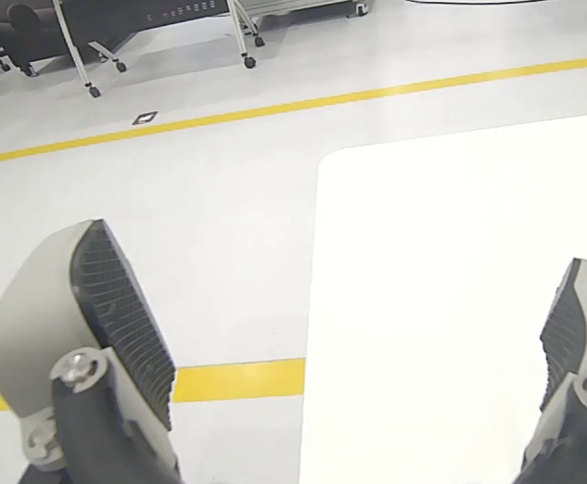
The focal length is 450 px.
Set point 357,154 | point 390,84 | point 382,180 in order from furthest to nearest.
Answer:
point 390,84
point 357,154
point 382,180

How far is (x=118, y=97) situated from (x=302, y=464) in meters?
3.05

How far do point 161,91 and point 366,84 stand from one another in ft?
4.31

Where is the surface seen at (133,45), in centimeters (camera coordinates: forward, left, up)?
(368.2, 128.6, 157.6)

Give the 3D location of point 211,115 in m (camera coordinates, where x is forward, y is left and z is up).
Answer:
(2.413, 0.430, 0.673)

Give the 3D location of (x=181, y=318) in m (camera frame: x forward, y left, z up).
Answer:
(1.429, 0.346, -0.237)

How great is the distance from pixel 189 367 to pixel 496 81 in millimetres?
1826

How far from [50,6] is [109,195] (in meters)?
2.12

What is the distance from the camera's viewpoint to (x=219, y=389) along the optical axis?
1202 millimetres

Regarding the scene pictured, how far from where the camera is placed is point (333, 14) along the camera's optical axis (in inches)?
124.89

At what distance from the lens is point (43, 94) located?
3.37 m

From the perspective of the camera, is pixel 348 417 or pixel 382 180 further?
pixel 382 180

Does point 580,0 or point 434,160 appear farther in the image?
point 580,0

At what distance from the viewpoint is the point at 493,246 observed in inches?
14.02

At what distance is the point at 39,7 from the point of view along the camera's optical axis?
3.31m

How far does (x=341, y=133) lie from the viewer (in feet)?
6.45

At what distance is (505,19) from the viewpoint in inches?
97.12

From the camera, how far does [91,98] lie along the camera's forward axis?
303.0 centimetres

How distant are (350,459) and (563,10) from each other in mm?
3026

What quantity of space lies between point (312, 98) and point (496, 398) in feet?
7.15

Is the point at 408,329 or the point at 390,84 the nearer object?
the point at 408,329

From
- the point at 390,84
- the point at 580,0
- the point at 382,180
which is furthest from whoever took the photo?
the point at 580,0

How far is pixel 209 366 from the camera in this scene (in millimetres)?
1263
